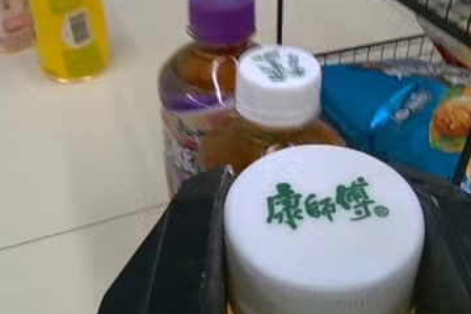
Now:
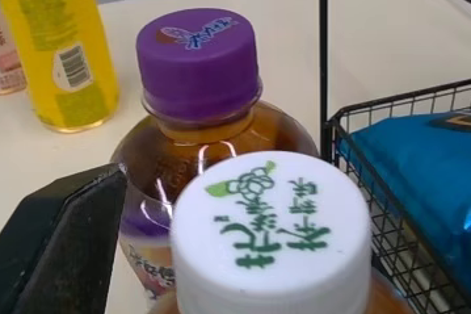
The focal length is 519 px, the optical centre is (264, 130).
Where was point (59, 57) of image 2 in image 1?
[68, 19]
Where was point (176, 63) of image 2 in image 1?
[214, 11]
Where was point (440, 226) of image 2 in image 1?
[357, 132]
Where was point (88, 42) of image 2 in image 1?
[90, 9]
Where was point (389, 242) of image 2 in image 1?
hidden
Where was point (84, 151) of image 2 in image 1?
[85, 96]
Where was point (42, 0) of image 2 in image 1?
out of view
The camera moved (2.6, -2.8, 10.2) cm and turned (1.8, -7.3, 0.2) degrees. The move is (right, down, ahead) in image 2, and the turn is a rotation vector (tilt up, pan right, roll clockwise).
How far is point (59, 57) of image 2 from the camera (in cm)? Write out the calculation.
In image 1: (68, 19)
Lens distortion: small
Corrected for the turn = (68, 19) rotated by (-1.8, 7.3, -0.2) degrees = (141, 40)
Disparity in x = 141 - 59 = 82 px
Pixels from centre = 141 - 264 = -123 px
Depth = (focal length × move right - pixels from centre × move ahead) / disparity = (519 × 2.6 - (-123) × 10.2) / 82 = (1349.4 - (-1254.6)) / 82 = 2604 / 82 = 31.8 cm
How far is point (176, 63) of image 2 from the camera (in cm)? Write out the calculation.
In image 1: (214, 11)
Lens distortion: small
Corrected for the turn = (214, 11) rotated by (-1.8, 7.3, -0.2) degrees = (280, 29)
Disparity in x = 280 - 176 = 104 px
Pixels from centre = 280 - 264 = 16 px
Depth = (focal length × move right - pixels from centre × move ahead) / disparity = (519 × 2.6 - 16 × 10.2) / 104 = (1349.4 - 163.2) / 104 = 1186.2 / 104 = 11.4 cm
